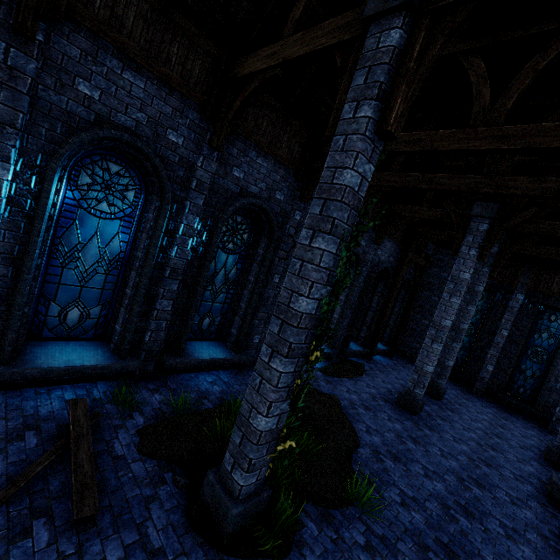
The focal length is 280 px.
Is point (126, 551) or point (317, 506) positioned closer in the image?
point (126, 551)

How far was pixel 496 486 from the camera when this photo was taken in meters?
6.79

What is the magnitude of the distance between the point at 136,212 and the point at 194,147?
1771 mm

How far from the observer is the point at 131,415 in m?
5.15

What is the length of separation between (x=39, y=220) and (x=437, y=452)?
33.0ft

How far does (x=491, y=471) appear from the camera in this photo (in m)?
7.45

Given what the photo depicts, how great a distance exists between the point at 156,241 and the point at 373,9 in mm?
4776

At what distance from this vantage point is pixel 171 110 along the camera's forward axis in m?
5.20

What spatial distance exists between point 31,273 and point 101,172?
209 centimetres

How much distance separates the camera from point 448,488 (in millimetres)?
6109

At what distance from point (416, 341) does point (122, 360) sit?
16.2m

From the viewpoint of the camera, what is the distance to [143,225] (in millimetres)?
5727

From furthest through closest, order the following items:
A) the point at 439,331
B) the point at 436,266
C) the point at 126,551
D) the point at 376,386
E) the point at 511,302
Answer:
the point at 436,266, the point at 511,302, the point at 376,386, the point at 439,331, the point at 126,551

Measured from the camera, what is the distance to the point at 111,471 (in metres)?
3.97

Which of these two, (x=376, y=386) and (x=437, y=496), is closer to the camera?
(x=437, y=496)

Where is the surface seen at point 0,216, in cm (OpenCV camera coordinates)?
(-406, -92, 407)

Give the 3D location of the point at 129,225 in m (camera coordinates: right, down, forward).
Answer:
(-3.03, -1.11, 5.66)

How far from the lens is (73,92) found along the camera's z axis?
424 cm

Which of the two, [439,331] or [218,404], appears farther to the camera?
[439,331]

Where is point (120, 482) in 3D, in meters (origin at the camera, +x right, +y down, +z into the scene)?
(-2.20, 2.79, 3.85)

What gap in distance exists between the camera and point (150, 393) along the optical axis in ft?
19.5

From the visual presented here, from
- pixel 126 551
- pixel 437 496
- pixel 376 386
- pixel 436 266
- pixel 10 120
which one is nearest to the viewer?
pixel 126 551

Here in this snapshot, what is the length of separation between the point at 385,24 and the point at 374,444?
312 inches
